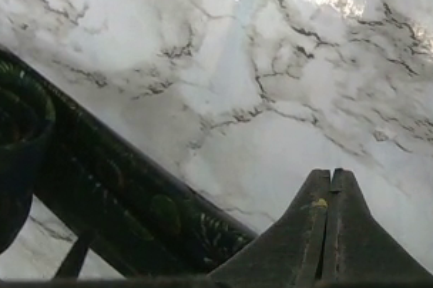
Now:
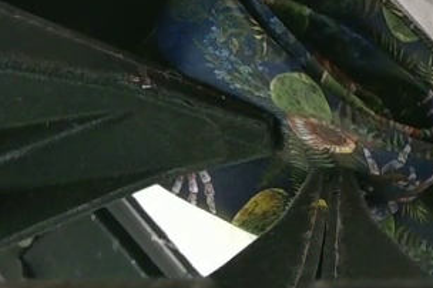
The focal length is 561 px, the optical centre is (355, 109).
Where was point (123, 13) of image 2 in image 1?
out of view
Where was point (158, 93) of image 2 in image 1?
out of view
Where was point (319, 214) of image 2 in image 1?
on the gripper
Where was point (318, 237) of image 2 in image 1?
on the gripper
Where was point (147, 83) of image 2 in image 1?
out of view
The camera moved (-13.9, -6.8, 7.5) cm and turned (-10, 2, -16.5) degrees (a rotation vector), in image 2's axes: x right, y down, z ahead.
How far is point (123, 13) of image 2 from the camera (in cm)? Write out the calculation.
In image 1: out of view, so can't triangulate
Estimated depth ≈ 14.7 cm
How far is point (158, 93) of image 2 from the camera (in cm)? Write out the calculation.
In image 1: out of view, so can't triangulate
Estimated depth ≈ 11.8 cm
